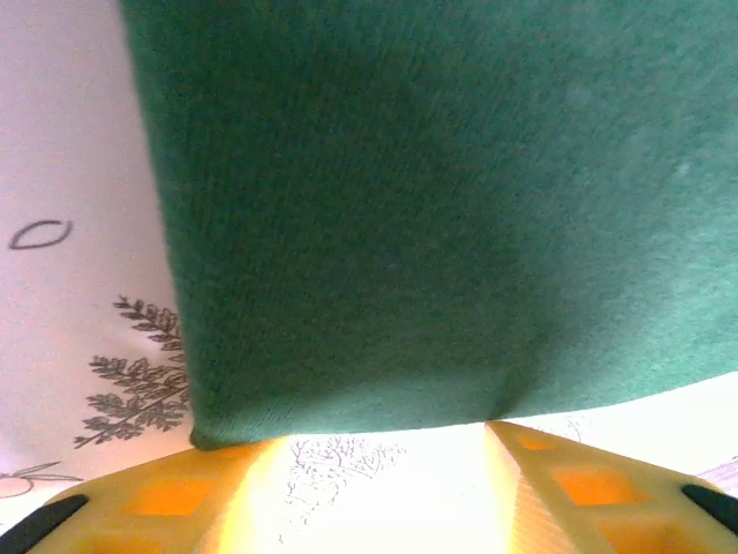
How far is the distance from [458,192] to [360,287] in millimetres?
20

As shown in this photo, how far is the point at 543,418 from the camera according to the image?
0.426 feet

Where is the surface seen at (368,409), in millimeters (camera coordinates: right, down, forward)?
(-1, 26, 91)

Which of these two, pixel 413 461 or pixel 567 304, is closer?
pixel 567 304

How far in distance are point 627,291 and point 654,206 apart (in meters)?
0.019

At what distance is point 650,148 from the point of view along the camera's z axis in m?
0.065

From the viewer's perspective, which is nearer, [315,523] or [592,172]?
[592,172]

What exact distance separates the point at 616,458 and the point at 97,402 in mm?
83

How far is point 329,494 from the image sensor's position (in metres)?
0.118

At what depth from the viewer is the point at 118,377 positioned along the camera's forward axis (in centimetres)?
6.8

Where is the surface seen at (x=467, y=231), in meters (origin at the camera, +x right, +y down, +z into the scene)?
(0.014, -0.007, 0.066)

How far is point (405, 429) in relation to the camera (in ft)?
0.340

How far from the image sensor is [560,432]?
14.0 centimetres

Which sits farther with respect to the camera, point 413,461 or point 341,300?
point 413,461

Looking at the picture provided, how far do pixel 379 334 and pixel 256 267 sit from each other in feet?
0.082

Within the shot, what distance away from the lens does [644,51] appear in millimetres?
55

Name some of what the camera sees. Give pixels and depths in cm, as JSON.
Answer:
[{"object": "green hem", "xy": [381, 398], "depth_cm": 8.9}]

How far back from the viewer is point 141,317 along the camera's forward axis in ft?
0.205
